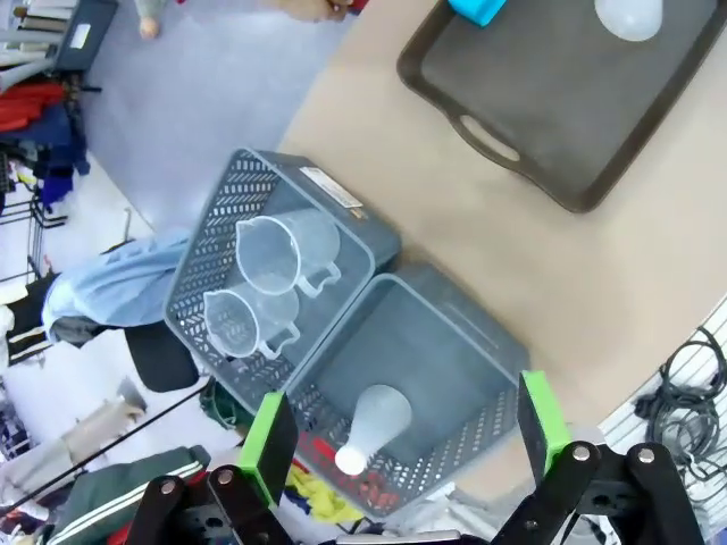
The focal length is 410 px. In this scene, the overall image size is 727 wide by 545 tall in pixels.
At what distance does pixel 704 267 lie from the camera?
38.4cm

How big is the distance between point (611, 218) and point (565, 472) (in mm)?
433

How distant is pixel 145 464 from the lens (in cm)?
111.7

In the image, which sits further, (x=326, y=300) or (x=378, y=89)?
(x=326, y=300)

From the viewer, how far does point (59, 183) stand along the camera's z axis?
2.32 metres

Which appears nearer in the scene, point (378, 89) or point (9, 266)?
point (378, 89)

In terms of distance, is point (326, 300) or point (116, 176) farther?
point (116, 176)

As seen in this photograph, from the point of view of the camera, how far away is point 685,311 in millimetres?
406

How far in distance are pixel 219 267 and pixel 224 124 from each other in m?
1.35

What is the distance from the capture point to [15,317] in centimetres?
133.0

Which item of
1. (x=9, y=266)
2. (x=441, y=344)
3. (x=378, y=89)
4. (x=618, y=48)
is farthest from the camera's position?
(x=9, y=266)

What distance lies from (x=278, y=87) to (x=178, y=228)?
0.73 m

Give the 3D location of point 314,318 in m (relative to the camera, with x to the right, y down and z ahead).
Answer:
(-0.077, 0.058, 0.606)

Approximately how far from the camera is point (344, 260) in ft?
1.85

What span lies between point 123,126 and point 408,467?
2360 millimetres

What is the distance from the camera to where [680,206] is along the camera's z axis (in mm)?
381

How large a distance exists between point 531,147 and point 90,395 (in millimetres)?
3855

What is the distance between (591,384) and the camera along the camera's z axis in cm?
47.8

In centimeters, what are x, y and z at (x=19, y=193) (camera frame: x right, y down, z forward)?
(-289.7, -71.5, 251.8)

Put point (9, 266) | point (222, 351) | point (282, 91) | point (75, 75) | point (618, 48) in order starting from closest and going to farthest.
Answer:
point (618, 48), point (222, 351), point (282, 91), point (75, 75), point (9, 266)

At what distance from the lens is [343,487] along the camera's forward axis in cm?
53.1

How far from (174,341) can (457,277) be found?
1.35 metres

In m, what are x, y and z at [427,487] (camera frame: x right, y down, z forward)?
(0.077, 0.262, 0.470)
